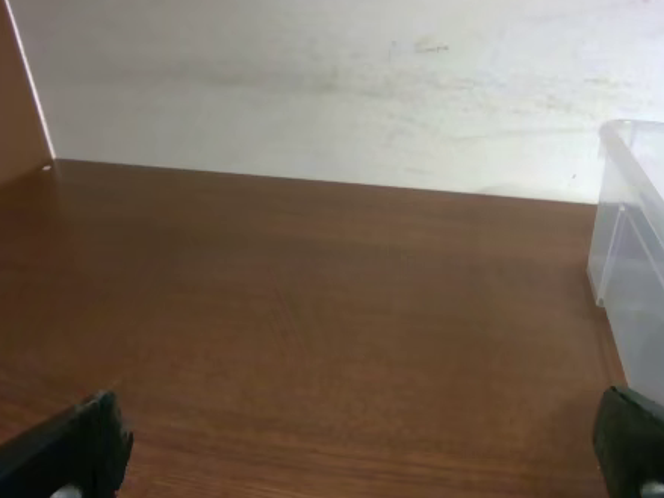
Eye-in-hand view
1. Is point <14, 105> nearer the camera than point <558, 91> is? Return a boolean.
False
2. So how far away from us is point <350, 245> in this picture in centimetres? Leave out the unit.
50.1
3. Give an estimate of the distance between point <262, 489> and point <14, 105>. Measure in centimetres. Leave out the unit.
63.6
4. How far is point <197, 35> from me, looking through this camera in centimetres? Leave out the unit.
60.1
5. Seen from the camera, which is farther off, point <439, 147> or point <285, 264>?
point <439, 147>
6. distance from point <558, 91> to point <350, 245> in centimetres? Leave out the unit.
29.4
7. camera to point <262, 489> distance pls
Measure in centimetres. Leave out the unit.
27.3
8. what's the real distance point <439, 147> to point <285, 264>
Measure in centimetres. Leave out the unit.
25.3
